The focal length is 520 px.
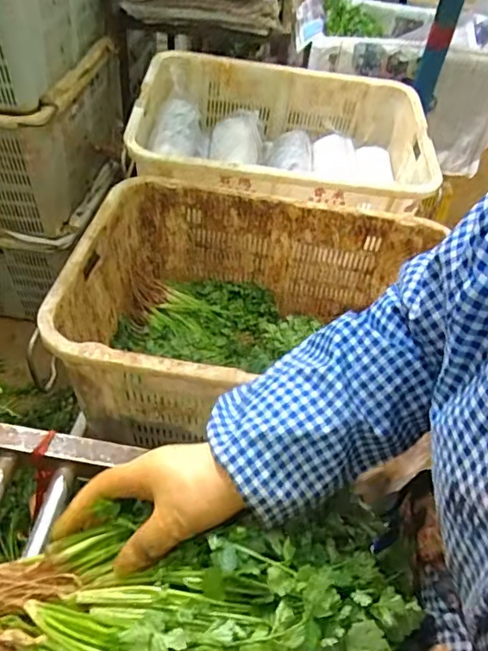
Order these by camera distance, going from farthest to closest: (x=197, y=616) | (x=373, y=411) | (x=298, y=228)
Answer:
1. (x=298, y=228)
2. (x=373, y=411)
3. (x=197, y=616)

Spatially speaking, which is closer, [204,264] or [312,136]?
[204,264]

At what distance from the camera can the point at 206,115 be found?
4.809 ft

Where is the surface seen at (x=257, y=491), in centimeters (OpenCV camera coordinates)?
(0.9, 11.7, 37.1)

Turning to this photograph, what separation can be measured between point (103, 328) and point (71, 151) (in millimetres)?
691

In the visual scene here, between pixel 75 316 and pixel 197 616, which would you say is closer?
pixel 197 616

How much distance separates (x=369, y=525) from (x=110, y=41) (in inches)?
58.21

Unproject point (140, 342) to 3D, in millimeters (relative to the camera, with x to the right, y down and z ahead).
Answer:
(-217, 36, 1101)

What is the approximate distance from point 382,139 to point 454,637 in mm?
1363

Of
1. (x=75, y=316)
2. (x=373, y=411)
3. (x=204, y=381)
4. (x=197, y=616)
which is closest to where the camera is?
(x=197, y=616)

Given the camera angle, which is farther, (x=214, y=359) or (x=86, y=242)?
(x=214, y=359)

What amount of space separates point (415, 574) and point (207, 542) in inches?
6.89

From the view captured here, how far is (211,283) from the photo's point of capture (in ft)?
3.963

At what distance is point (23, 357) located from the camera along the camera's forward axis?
1.595m

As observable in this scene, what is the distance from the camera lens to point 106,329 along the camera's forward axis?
1052 millimetres

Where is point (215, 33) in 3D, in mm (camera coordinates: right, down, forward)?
(-90, -907, 1631)

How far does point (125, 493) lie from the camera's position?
1.312ft

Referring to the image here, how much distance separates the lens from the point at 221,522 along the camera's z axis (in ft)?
1.267

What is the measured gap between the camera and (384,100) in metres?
1.413

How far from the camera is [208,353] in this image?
107.6cm

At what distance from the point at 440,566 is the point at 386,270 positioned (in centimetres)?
76.7

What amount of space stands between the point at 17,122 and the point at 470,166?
1.330 m

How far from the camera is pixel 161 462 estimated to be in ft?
1.319
